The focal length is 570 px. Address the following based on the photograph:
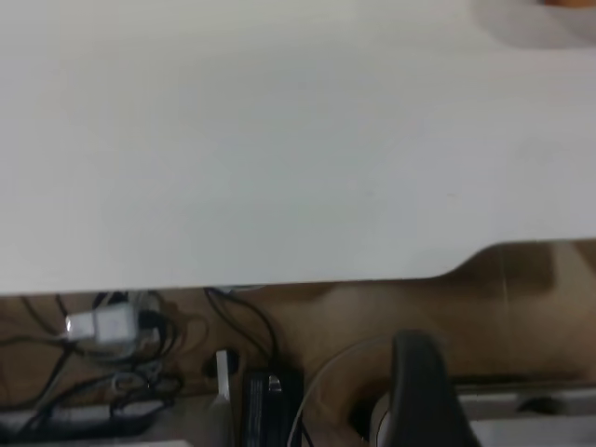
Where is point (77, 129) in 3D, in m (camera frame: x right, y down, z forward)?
(-0.176, -0.078, 0.448)

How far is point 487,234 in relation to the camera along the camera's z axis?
17.19 inches

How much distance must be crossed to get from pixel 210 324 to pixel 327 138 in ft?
3.04

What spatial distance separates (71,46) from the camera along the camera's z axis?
1.491ft

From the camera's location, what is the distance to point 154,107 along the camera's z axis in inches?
17.69

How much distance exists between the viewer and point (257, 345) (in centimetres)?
129.6

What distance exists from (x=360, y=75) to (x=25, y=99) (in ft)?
0.86

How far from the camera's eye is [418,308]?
4.293 ft

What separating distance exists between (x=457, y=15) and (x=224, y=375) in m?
1.01

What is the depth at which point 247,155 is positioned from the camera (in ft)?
1.46

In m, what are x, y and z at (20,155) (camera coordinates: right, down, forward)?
(-0.219, -0.058, 0.445)

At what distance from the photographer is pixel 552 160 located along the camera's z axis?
1.456 ft

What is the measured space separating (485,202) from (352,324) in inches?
35.31

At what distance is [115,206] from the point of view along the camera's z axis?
17.34 inches

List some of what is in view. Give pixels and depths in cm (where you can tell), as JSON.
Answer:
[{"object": "brown basket", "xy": [568, 3]}, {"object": "white plug", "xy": [102, 324], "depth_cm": 124.2}, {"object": "black box", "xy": [270, 401], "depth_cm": 124.9}]

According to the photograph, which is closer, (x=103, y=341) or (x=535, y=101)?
(x=535, y=101)

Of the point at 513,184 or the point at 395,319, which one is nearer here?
the point at 513,184
